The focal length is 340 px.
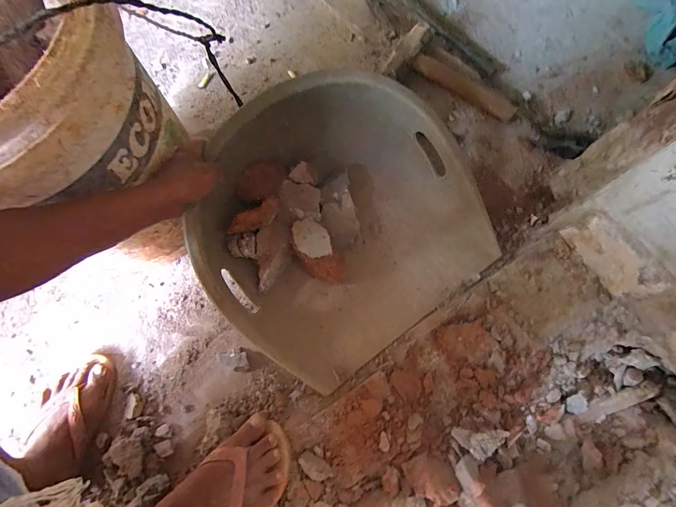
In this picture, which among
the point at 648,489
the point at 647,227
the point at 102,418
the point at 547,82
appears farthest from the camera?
the point at 547,82

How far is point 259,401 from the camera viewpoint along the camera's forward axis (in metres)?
0.517

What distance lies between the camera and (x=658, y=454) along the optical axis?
455 millimetres

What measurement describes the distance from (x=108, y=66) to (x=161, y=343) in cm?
41.1

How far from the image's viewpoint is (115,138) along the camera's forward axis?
0.365 meters

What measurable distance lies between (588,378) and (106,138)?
2.295ft

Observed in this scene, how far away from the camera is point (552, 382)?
1.623 feet

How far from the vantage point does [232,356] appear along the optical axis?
0.548 meters

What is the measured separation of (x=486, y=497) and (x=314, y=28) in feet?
2.719

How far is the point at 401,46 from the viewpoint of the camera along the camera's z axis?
62.0 cm

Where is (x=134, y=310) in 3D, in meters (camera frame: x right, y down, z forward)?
(-0.350, 0.098, 0.582)

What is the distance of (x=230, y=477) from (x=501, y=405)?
0.379 metres

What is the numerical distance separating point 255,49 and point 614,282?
757 mm

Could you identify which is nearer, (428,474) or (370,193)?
(428,474)

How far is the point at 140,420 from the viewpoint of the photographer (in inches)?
20.40

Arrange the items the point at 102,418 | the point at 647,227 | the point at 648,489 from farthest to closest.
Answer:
the point at 102,418
the point at 648,489
the point at 647,227

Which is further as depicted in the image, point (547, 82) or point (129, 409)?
point (547, 82)

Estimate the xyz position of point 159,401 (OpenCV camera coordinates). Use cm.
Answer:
(-28.0, 23.2, 53.5)

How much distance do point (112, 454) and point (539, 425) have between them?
0.608 m

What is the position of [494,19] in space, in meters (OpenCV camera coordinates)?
(0.324, -0.485, 0.702)

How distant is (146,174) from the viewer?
41.6 cm

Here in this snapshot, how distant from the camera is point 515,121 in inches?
23.96

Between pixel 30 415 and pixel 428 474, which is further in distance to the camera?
pixel 30 415
